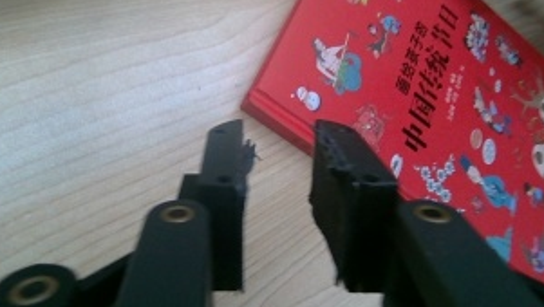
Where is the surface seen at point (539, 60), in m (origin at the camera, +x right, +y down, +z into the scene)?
(0.194, -0.068, 0.300)

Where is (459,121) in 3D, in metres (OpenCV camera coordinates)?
(0.110, -0.019, 0.240)

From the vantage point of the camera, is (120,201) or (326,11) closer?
(120,201)

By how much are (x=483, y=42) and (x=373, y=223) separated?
0.787 feet

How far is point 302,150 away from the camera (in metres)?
0.193

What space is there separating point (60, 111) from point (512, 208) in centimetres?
25.0

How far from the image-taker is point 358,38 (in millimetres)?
216

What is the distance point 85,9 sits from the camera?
0.519 feet

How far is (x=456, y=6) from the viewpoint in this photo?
26.6 cm

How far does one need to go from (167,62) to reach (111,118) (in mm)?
36

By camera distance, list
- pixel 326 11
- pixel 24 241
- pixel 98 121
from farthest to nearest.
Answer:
pixel 326 11, pixel 98 121, pixel 24 241

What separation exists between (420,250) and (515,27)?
317 mm

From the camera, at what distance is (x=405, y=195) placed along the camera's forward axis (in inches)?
8.13

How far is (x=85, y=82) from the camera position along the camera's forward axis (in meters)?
0.152

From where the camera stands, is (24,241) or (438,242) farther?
(24,241)

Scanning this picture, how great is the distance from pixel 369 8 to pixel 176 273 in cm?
20.7

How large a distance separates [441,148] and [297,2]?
0.373ft

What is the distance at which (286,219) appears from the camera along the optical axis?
18.3 centimetres

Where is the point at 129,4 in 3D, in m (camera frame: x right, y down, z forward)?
(-0.063, -0.066, 0.168)

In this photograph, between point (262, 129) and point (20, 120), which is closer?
point (20, 120)

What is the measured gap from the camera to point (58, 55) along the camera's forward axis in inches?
5.87

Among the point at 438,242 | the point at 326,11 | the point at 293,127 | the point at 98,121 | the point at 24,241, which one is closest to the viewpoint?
the point at 438,242

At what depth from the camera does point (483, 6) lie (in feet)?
0.927
